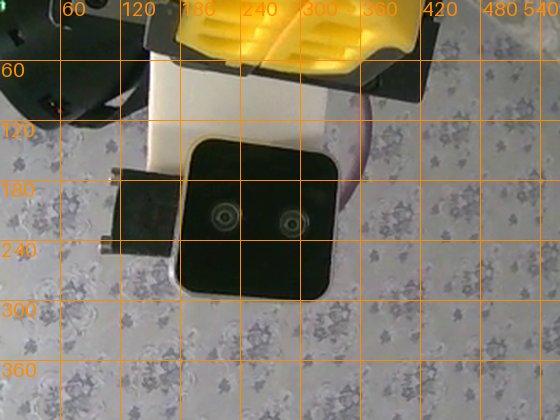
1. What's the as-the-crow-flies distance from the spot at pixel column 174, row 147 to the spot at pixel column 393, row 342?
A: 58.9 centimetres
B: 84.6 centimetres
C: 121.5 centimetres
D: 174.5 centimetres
A
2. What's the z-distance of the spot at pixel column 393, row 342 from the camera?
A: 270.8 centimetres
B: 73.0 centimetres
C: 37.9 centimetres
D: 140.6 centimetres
B
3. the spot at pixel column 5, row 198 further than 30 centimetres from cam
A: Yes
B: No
A
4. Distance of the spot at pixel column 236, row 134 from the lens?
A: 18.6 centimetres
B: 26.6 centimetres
A
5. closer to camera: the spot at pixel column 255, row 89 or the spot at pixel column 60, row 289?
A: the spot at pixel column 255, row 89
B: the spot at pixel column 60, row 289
A
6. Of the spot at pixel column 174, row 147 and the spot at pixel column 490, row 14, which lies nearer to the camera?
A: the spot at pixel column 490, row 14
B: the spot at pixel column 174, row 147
B
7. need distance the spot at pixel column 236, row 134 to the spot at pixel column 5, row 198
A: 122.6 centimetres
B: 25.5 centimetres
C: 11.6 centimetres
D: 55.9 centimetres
D
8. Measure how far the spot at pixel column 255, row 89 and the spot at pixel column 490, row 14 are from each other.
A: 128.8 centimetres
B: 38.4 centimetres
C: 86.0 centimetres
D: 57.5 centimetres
D
